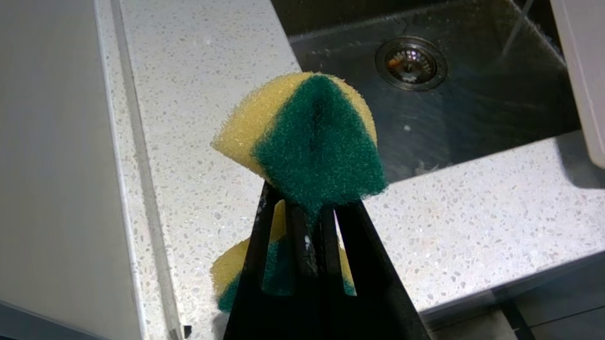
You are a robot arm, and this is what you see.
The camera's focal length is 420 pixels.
To grasp the round drain at (412, 69), the gripper must open about 4.6 inches.
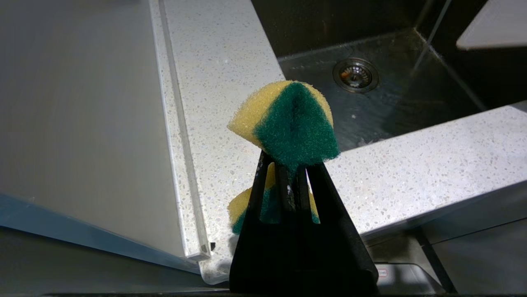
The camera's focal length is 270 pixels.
To grasp the drain at (355, 76), the gripper must open about 4.6 inches.
